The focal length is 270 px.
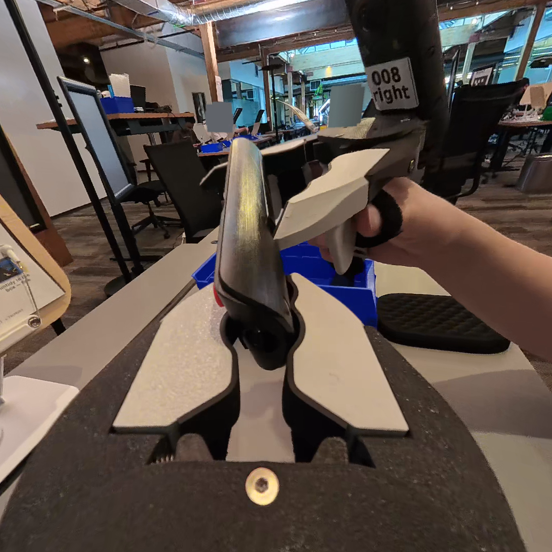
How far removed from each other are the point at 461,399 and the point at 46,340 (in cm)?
213.5

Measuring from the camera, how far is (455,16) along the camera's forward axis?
5.375 m

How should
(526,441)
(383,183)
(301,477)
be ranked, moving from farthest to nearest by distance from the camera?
(526,441)
(383,183)
(301,477)

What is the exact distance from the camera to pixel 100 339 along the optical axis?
1.563 ft

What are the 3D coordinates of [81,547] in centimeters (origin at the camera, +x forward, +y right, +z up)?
(3.8, -3.0, -4.2)

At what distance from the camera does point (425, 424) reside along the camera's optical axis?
0.208 feet

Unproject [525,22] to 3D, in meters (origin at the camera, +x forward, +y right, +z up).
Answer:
(5.368, 4.383, 4.423)

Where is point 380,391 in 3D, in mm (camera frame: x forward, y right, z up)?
(71, 27, -31)

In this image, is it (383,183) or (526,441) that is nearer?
(383,183)

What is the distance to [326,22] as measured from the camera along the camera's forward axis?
16.926ft

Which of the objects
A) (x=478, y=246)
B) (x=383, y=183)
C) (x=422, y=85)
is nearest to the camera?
(x=383, y=183)

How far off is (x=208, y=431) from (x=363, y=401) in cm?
4.0

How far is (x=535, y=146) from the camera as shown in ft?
14.107

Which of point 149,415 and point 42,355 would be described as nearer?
point 149,415

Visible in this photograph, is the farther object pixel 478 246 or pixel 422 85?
pixel 478 246

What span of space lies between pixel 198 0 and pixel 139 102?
13.802 ft

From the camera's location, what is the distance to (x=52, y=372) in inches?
16.07

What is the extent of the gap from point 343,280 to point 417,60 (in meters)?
0.427

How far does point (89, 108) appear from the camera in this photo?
0.823 metres

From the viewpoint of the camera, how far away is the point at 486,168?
177.79 inches

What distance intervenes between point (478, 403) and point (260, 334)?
365 mm

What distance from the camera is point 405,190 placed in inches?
7.72

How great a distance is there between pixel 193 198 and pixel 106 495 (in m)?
1.531
